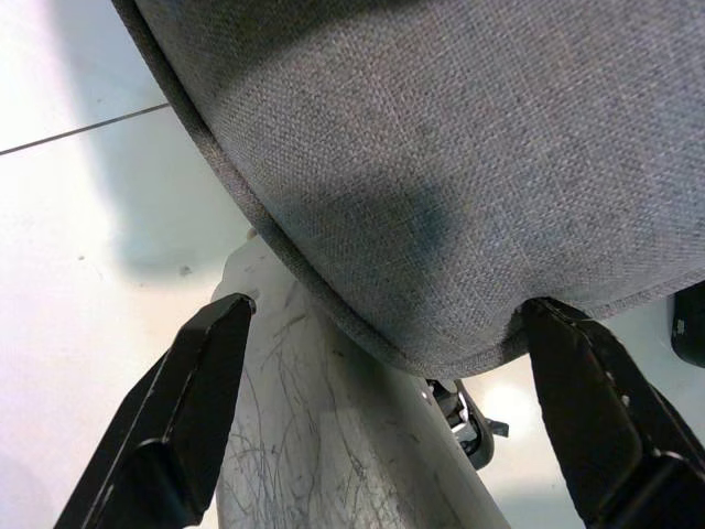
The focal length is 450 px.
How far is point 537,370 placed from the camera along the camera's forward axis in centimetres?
10.2

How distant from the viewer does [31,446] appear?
0.505 meters

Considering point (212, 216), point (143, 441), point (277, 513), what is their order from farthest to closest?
point (212, 216) → point (277, 513) → point (143, 441)

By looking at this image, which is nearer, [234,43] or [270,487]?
[234,43]

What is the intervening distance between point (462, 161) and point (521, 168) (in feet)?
0.035

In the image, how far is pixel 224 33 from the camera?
80 mm

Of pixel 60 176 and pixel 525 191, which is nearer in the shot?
pixel 525 191

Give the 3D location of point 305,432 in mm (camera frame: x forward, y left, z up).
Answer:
(117, 13, -44)

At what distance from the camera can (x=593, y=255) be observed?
0.094 metres

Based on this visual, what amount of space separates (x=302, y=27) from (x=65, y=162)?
20.87 inches

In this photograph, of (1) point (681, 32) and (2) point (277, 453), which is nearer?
(1) point (681, 32)

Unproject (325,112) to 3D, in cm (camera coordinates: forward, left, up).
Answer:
(8.1, 0.6, 2.7)

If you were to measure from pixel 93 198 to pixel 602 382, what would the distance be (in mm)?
541

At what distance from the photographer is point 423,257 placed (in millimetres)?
93

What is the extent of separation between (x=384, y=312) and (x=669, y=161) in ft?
0.217

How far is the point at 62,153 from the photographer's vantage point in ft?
1.626

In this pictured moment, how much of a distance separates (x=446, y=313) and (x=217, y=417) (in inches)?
2.10

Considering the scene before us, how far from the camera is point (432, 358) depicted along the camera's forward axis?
0.117m

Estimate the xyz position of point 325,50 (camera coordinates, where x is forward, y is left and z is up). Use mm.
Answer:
(75, 5, 36)

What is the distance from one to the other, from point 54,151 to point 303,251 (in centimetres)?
52.1

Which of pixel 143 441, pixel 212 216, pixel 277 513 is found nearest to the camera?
pixel 143 441

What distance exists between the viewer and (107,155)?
0.491 metres

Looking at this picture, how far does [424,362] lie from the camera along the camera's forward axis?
4.66 inches
